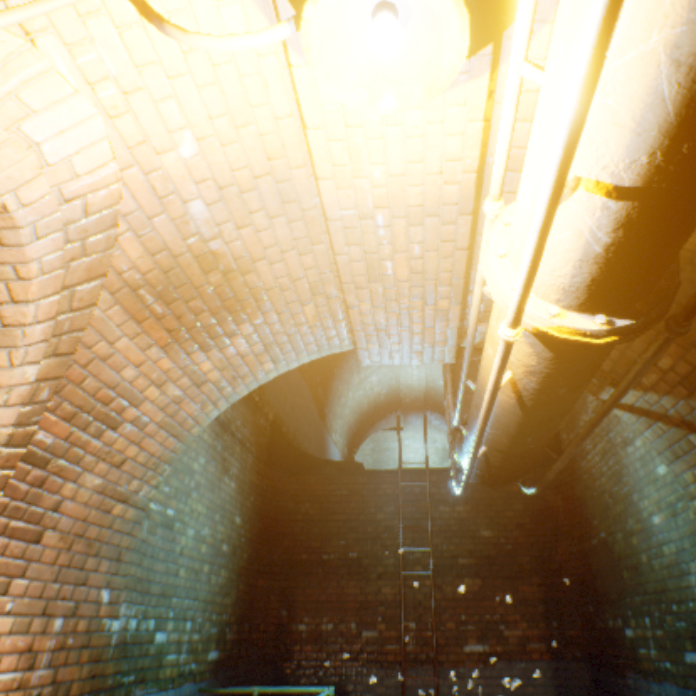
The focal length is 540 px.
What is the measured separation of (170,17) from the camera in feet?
6.61

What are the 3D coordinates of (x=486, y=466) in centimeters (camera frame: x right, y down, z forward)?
(85, 71, 322)

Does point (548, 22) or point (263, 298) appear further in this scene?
point (263, 298)

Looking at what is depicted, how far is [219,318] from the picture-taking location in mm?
3597

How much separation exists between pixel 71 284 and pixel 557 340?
2.20m

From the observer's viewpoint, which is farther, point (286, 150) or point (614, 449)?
point (614, 449)

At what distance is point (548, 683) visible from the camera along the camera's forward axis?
711 centimetres

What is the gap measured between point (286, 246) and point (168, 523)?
327cm

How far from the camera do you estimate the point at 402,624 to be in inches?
293

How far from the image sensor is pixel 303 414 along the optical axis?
1146 cm

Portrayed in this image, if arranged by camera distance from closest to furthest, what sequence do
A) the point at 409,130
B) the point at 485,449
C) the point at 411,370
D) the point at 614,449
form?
the point at 409,130
the point at 485,449
the point at 614,449
the point at 411,370

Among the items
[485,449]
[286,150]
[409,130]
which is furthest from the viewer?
[485,449]

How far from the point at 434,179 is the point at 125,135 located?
1416 millimetres

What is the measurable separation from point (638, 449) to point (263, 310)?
4.04m

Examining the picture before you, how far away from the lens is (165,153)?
97.5 inches

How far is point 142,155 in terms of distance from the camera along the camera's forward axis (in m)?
2.43

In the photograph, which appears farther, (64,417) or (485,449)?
(64,417)

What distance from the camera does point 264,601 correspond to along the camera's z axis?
7799mm

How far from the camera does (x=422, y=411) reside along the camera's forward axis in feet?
64.8

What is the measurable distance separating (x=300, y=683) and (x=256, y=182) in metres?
7.20

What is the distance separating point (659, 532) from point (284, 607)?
17.3ft

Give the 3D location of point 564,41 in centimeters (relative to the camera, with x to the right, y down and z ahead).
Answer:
(43, -61, 101)

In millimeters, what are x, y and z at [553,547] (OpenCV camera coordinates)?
(3025, 2895, 7719)
